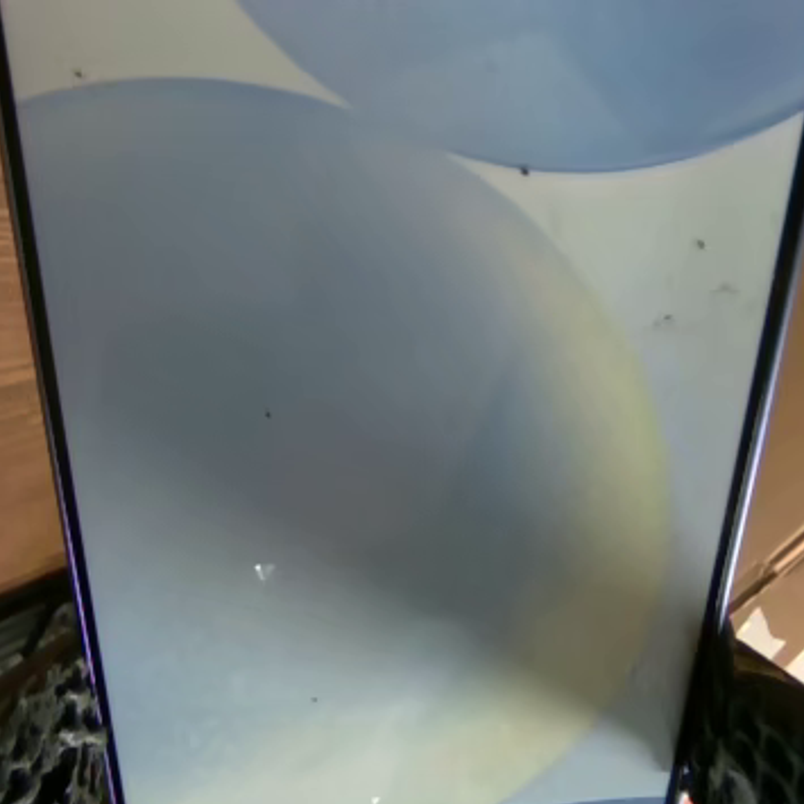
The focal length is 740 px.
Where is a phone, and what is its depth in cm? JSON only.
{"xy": [411, 225], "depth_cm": 6.9}
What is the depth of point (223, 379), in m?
0.075
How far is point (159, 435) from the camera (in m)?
0.077
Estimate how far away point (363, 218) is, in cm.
6.9
